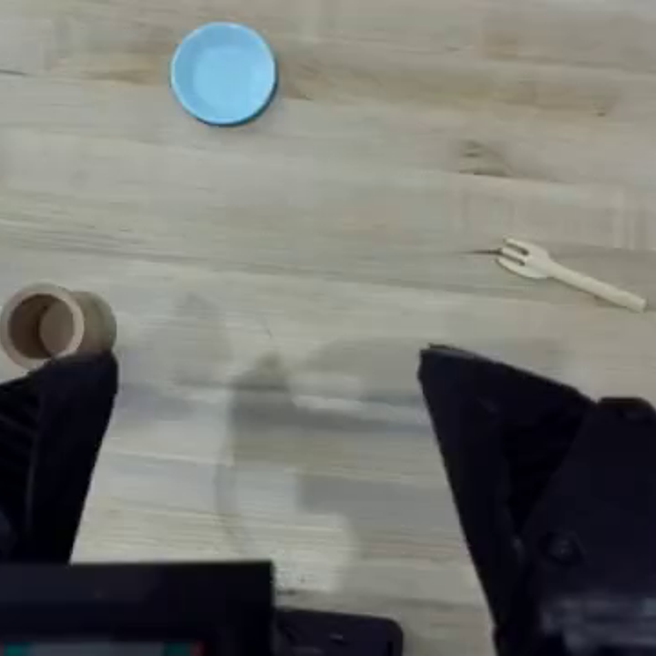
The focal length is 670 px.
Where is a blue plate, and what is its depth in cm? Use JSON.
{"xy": [225, 73], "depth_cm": 50.9}
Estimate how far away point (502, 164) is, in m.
0.508
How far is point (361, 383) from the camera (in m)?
0.497
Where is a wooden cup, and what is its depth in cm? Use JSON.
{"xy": [51, 327], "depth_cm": 47.8}
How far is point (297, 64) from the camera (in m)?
0.514
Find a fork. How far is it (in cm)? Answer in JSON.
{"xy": [569, 274], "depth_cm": 49.8}
